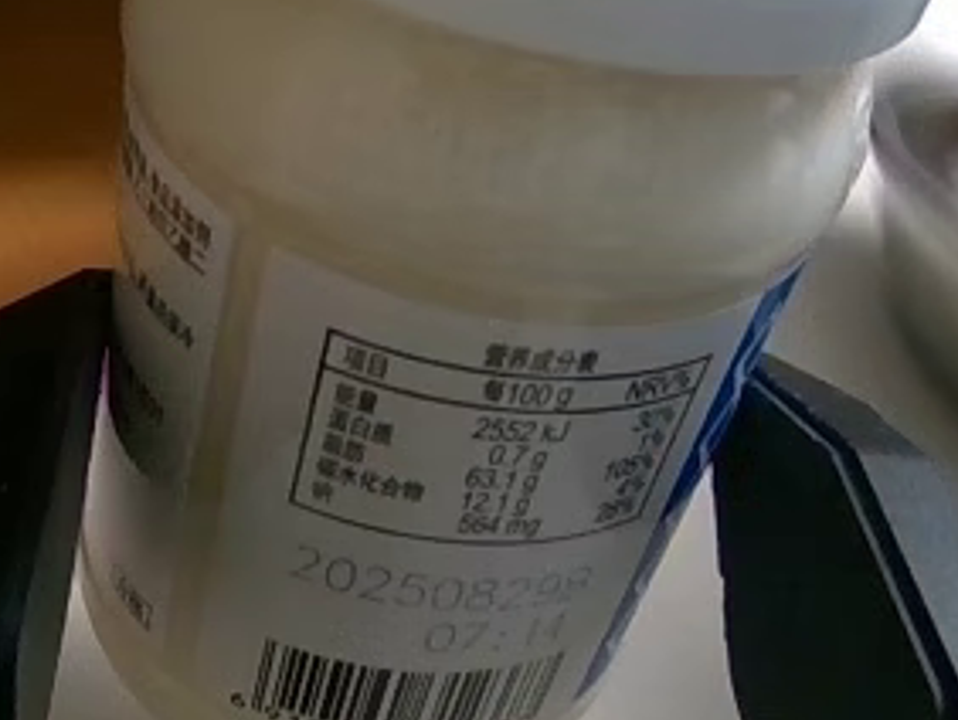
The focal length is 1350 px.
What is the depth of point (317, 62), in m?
0.077
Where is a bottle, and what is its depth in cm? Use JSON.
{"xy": [477, 276], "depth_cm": 7.9}
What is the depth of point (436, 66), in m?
0.075
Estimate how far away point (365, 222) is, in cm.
7.9
